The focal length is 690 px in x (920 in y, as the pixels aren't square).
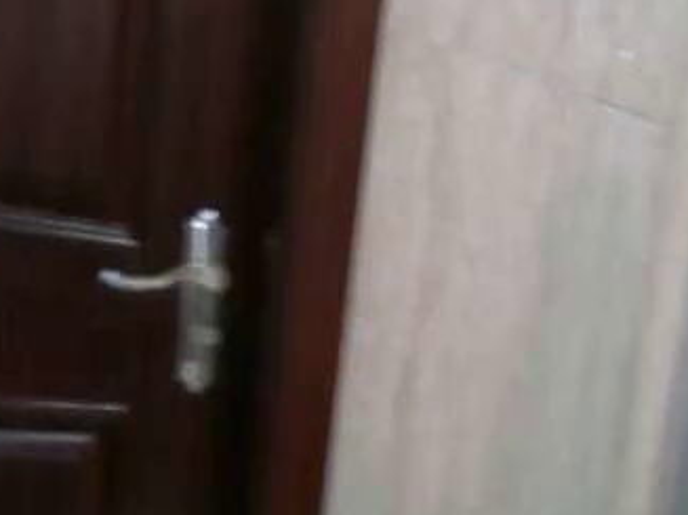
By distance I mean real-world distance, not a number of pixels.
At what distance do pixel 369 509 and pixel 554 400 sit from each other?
0.817ft

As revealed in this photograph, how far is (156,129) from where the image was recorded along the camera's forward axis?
702 millimetres

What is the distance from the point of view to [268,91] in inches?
28.44

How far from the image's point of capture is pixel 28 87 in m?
0.66

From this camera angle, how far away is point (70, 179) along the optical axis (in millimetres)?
679

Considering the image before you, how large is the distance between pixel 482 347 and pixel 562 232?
0.14m

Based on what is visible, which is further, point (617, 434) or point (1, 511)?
point (617, 434)

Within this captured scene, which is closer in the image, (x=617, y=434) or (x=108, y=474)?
(x=108, y=474)

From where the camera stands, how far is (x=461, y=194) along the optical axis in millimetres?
731

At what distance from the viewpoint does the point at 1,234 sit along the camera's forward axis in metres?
0.66

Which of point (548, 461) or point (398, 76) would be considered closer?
point (398, 76)

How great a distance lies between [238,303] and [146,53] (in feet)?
0.68

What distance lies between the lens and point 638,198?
82.7cm

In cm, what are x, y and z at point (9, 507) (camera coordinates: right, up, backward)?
(-32.7, -18.5, -67.8)

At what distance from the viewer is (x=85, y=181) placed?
684 mm

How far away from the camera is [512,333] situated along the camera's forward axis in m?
0.77

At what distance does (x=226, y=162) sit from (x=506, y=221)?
30.6cm

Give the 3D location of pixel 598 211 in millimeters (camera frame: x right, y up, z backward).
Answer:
(304, 41, -803)

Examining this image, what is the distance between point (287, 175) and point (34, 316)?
0.26m

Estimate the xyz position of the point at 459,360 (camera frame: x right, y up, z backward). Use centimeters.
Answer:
(12.9, -8.6, -74.4)

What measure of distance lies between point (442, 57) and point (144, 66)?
29.7cm
